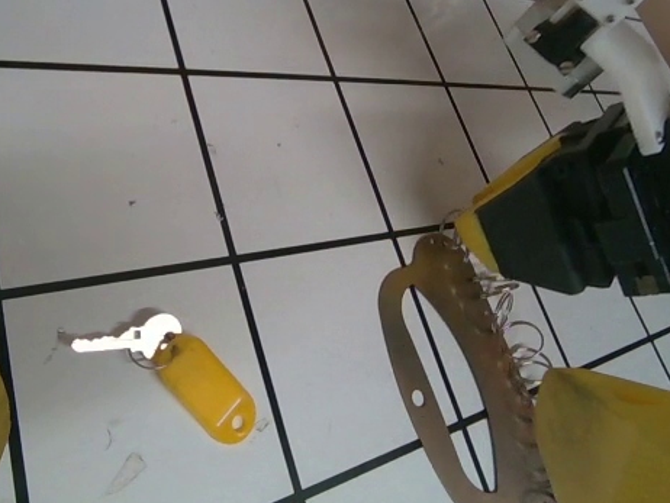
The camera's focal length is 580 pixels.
**Question:** Can you see if the key is left of the fingertips?
a) Yes
b) No
**Answer:** a)

**Question:** How far must you still advance to be level with the key?
a) 0.101 meters
b) 0.046 meters
**Answer:** a)

